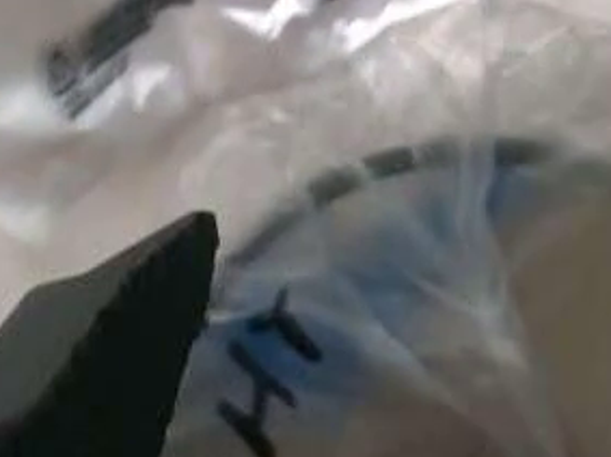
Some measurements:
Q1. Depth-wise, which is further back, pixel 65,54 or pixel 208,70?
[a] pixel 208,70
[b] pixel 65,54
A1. a

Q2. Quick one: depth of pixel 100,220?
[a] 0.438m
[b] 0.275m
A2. a

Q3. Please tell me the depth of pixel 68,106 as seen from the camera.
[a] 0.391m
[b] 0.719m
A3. a

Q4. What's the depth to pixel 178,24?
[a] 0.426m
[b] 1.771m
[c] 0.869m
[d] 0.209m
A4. a

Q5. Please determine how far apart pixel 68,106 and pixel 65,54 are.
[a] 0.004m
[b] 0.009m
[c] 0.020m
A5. c

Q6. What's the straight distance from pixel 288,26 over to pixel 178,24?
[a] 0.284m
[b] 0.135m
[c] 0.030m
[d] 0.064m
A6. d

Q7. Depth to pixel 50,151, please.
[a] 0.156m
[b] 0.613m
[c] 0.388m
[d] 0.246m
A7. c

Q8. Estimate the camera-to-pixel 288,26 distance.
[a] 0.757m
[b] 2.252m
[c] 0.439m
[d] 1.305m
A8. c

